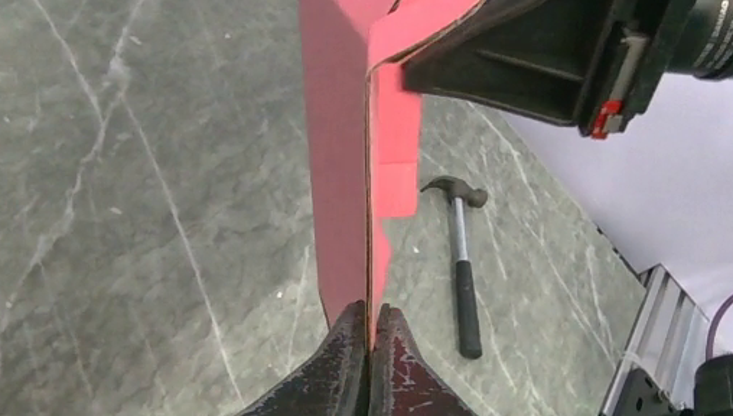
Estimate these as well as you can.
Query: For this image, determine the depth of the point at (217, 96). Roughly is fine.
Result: 0.46 m
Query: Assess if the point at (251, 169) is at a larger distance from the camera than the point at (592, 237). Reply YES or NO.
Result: NO
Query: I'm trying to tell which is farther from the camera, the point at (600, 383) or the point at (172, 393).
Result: the point at (600, 383)
